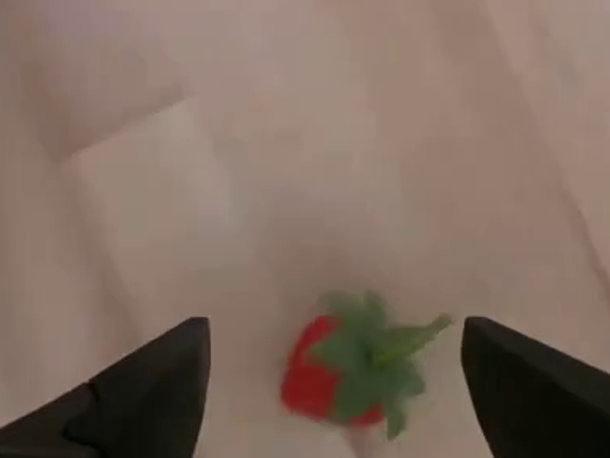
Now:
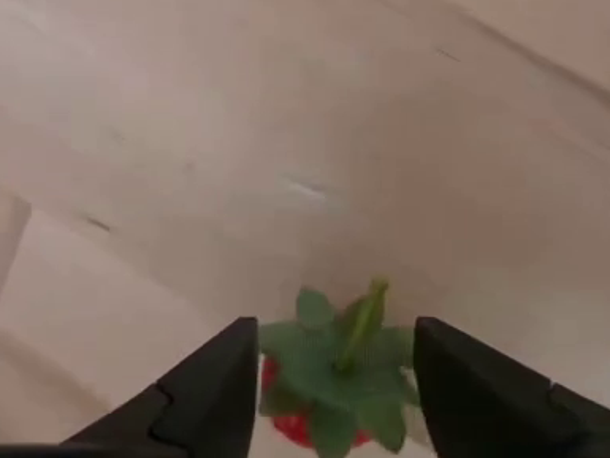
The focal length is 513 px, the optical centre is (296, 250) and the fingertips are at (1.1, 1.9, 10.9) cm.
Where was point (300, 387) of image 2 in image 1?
[334, 361]
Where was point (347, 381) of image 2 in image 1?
[377, 373]
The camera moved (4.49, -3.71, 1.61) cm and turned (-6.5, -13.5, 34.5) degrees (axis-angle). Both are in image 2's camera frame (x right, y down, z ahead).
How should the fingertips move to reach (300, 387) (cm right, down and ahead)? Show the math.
Same point in image 1: (334, 361)
Lens distortion: small
Without the rotation = (334, 361) rotated by (6.5, 13.5, -34.5) degrees = (494, 230)
Parallax in x = 494 − 300 = 194 px
Pixels from centre = 494 − 296 = 198 px
Depth = (focal length × move right − pixels from centre × move ahead) / parallax = (513 × 4.49 − 198 × 1.61) / 194 = (2303.37 − 318.78) / 194 = 1984.59 / 194 = 10.2 cm
Right of the camera = (x − centre x) × depth / focal length = (300 − 296) × 10.2 / 513 = 0.1 cm
Down from the camera = (y − centre y) × depth / focal length = (387 − 250) × 10.2 / 513 = 2.7 cm
Offset = (right, down, depth) − fingertips = (0.1, 2.7, 10.2) − (1.1, 1.9, 10.9) = (-1.0, 0.8, -0.7) cm
Between the fingers? yes
